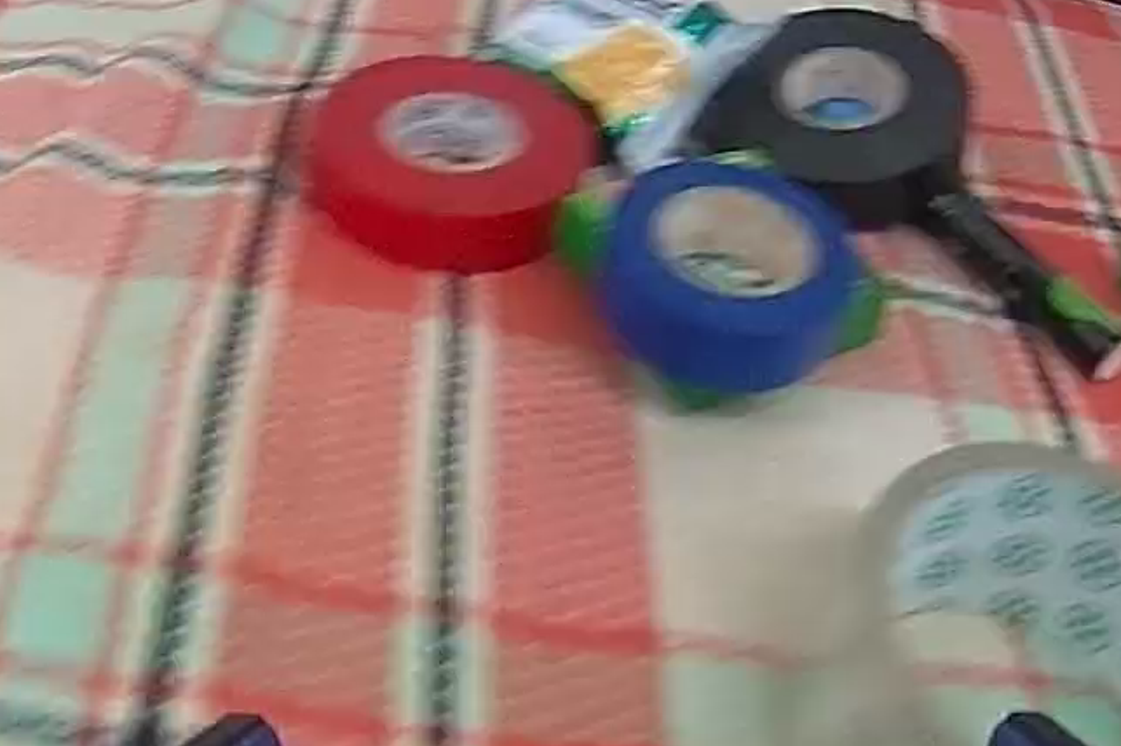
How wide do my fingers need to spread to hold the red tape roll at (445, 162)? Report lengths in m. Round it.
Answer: Approximately 0.07 m
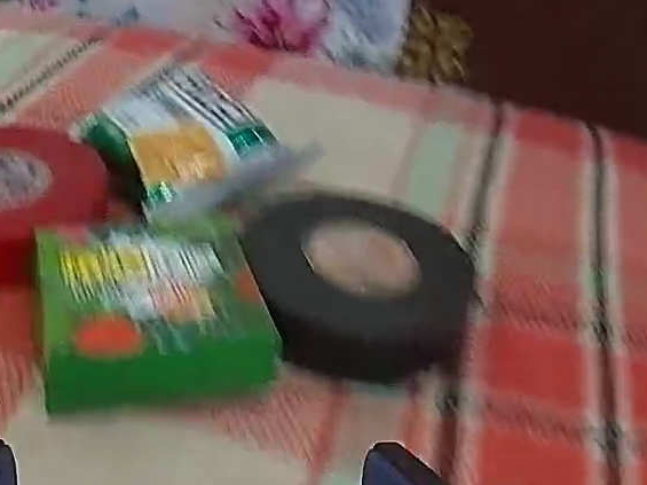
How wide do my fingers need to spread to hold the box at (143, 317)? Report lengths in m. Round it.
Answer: Approximately 0.06 m
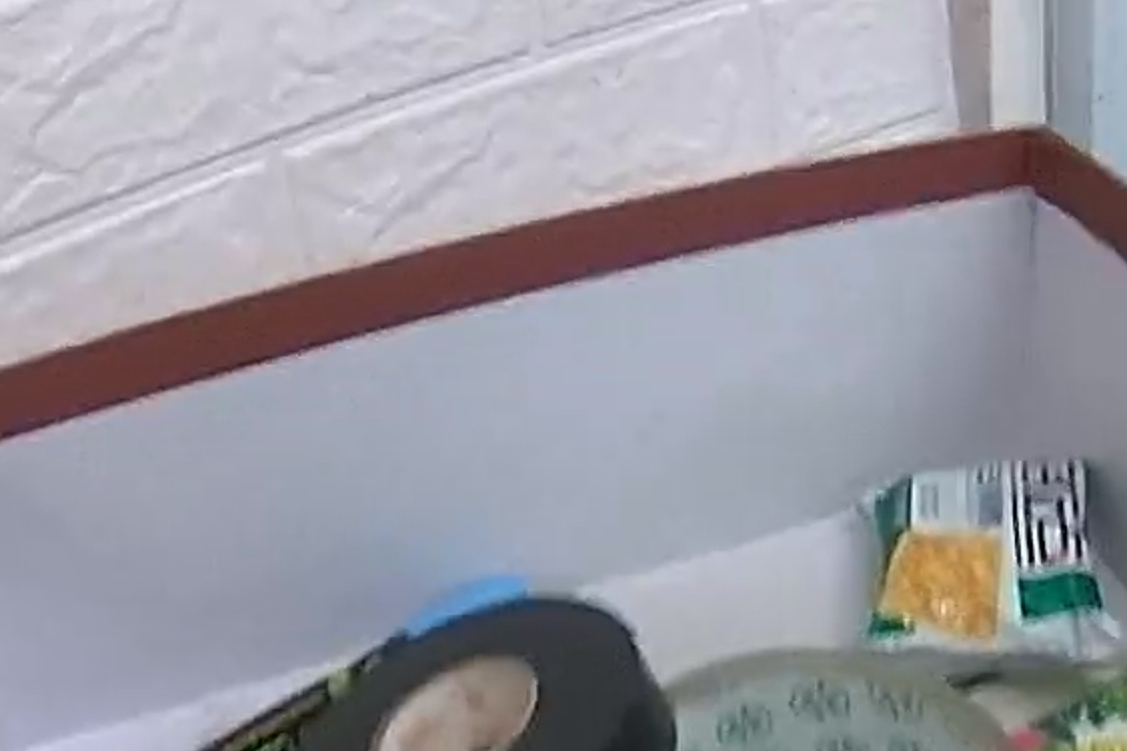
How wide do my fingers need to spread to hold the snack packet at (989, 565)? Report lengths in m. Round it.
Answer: Approximately 0.05 m
